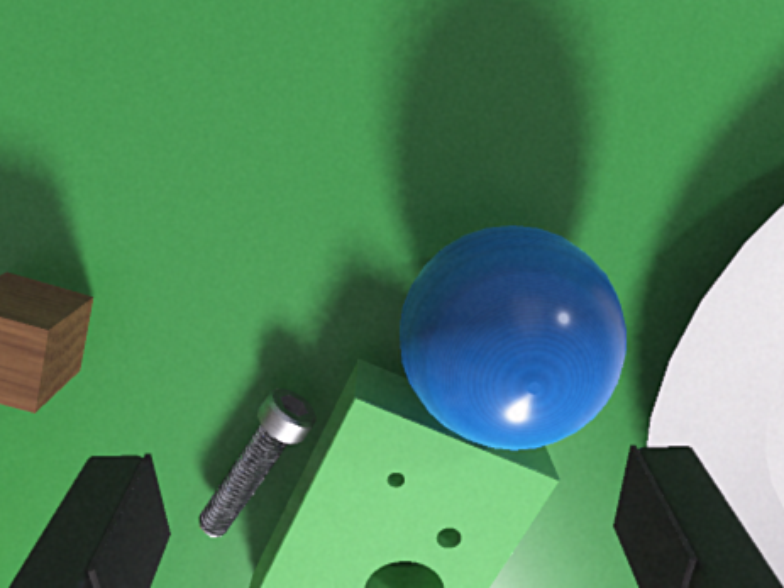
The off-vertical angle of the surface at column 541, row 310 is 54°.
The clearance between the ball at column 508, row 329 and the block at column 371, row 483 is 0.8 cm.
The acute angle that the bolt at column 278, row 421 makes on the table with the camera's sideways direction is 57°.
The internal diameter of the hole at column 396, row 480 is 0.6 cm.
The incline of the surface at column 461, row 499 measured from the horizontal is 0°.
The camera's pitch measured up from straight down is 19°.
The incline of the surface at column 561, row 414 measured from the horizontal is 23°.
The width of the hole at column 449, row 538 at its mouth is 0.8 cm.
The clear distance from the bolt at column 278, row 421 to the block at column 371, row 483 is 0.5 cm.
